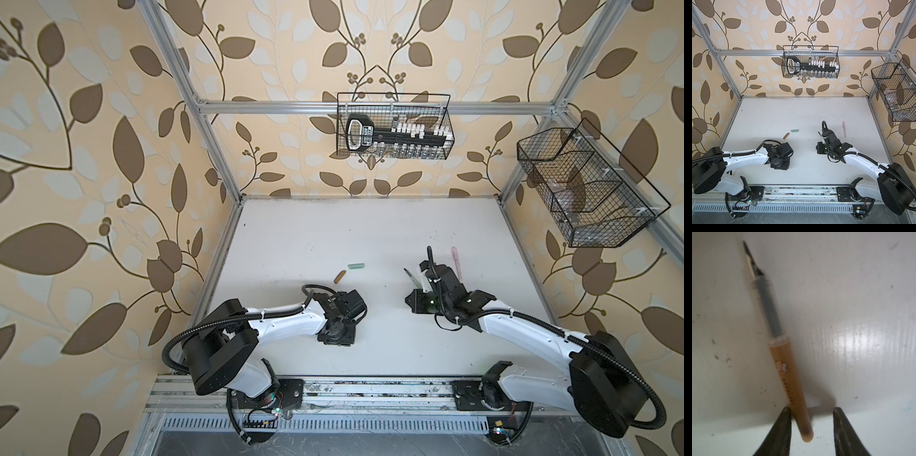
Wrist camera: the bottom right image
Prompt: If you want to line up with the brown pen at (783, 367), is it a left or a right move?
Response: left

